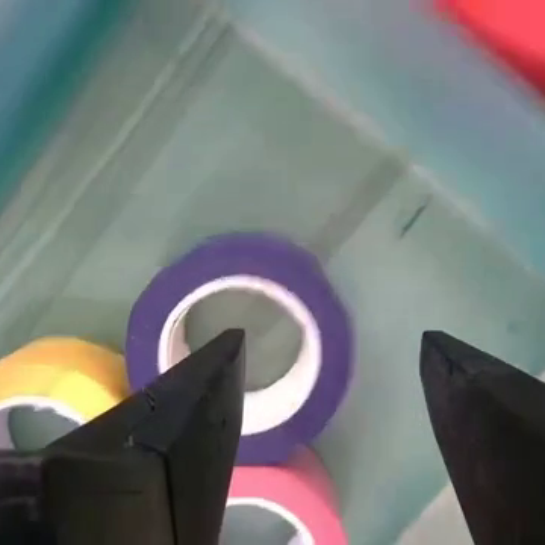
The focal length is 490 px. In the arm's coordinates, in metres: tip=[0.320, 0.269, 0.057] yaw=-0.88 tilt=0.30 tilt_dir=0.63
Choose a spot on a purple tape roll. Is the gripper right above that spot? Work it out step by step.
Purple tape roll: at (252, 262)
Spot straight below the gripper: (327, 344)
Gap right in the picture ≈ -0.020 m
Gap up in the picture ≈ 0.022 m
Picture right, in the arm's axes = (cos(yaw), sin(yaw)) = (cos(-0.88), sin(-0.88)) = (0.637, -0.771)
Picture up, in the arm's axes = (-sin(yaw), cos(yaw)) = (0.771, 0.637)
Move = gap right × picture right + gap up × picture up = -0.020 × (0.637, -0.771) + 0.022 × (0.771, 0.637) = (0.004, 0.029) m
Goal = tip + move = (0.320, 0.269) + (0.004, 0.029) = (0.324, 0.298) m
Length of the move = √(0.004² + 0.029²) = 0.029 m
Lined up (within 0.02 m)? 0.029 ≥ 0.02, so no
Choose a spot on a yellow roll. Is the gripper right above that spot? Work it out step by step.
Yellow roll: at (61, 376)
Spot straight below the gripper: (327, 344)
Gap right in the picture ≈ -0.071 m
Gap up in the picture ≈ -0.009 m
Picture right, in the arm's axes = (cos(yaw), sin(yaw)) = (cos(-0.88), sin(-0.88)) = (0.637, -0.771)
Picture up, in the arm's axes = (-sin(yaw), cos(yaw)) = (0.771, 0.637)
Move = gap right × picture right + gap up × picture up = -0.071 × (0.637, -0.771) + (-0.009) × (0.771, 0.637) = (-0.052, 0.049) m
Goal = tip + move = (0.320, 0.269) + (-0.052, 0.049) = (0.268, 0.318) m
Length of the move = √((-0.052)² + 0.049²) = 0.071 m
Lined up (within 0.02 m)? 0.071 ≥ 0.02, so no
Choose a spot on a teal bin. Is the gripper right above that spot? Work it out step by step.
Teal bin: at (73, 135)
Spot straight below the gripper: (327, 344)
Gap right in the picture ≈ -0.074 m
Gap up in the picture ≈ 0.058 m
Picture right, in the arm's axes = (cos(yaw), sin(yaw)) = (cos(-0.88), sin(-0.88)) = (0.637, -0.771)
Picture up, in the arm's axes = (-sin(yaw), cos(yaw)) = (0.771, 0.637)
Move = gap right × picture right + gap up × picture up = -0.074 × (0.637, -0.771) + 0.058 × (0.771, 0.637) = (-0.002, 0.094) m
Goal = tip + move = (0.320, 0.269) + (-0.002, 0.094) = (0.318, 0.363) m
Length of the move = √((-0.002)² + 0.094²) = 0.094 m
Lined up (within 0.02 m)? 0.094 ≥ 0.02, so no
